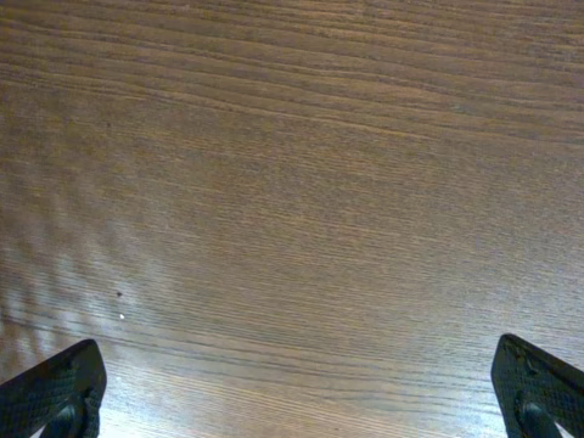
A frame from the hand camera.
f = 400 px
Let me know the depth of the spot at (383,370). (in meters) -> Around 0.237 meters.
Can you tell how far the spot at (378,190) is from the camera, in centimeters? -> Around 20.7 centimeters.
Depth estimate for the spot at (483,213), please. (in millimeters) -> Around 200 millimeters.
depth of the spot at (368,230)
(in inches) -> Around 8.4 inches.
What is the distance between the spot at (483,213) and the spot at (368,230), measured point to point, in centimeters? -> Around 6.0 centimeters.
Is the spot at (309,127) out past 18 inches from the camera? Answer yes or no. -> No.
